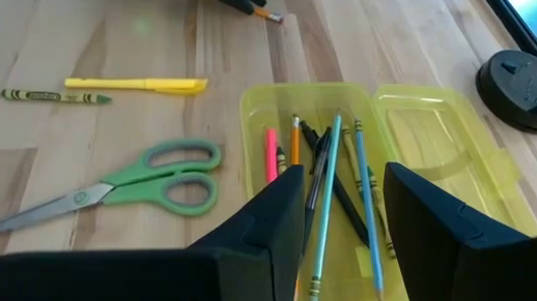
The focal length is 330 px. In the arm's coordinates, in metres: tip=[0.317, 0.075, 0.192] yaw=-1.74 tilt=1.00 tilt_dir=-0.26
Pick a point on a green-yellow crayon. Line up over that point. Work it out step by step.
Green-yellow crayon: at (57, 96)
Spot straight below the gripper: (287, 289)
Gap right in the image: about -0.234 m
Gap up in the image: about 0.159 m
Image right, in the arm's axes = (cos(yaw), sin(yaw)) = (cos(-1.74), sin(-1.74)) = (-0.168, -0.986)
Image up, in the arm's axes = (-sin(yaw), cos(yaw)) = (0.986, -0.168)
Move = gap right * image right + gap up * image up = -0.234 * (-0.168, -0.986) + 0.159 * (0.986, -0.168) = (0.196, 0.204) m
New position = tip + move = (0.317, 0.075) + (0.196, 0.204) = (0.513, 0.279) m
Distance to move = sqrt(0.196^2 + 0.204^2) = 0.283 m
Already lined up (within 0.02 m)? 0.283 >= 0.02, so no
